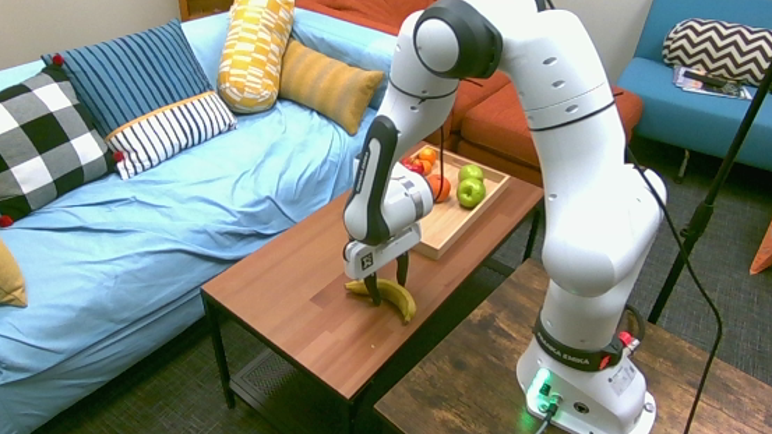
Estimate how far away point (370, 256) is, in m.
1.134
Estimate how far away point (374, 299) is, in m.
1.193
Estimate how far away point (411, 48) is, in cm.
81.4
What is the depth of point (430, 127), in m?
0.882
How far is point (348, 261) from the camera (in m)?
1.114
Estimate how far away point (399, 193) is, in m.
0.994
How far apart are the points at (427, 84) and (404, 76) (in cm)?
4.0
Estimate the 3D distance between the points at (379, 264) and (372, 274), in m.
0.026
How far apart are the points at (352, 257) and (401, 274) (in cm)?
18.2
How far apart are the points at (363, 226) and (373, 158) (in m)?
0.131
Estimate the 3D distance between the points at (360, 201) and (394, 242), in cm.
24.2
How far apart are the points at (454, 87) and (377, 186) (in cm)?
20.4
